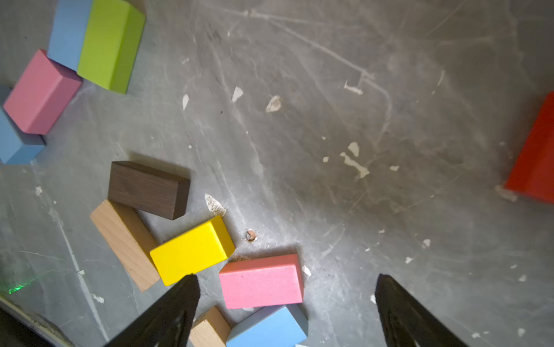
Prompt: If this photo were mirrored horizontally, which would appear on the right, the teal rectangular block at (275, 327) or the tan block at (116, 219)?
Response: The tan block

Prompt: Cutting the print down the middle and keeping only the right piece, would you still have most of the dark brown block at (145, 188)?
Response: No

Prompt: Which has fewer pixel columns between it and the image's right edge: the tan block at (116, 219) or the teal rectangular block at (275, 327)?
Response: The teal rectangular block

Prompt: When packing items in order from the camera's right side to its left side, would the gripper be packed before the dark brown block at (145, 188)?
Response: Yes

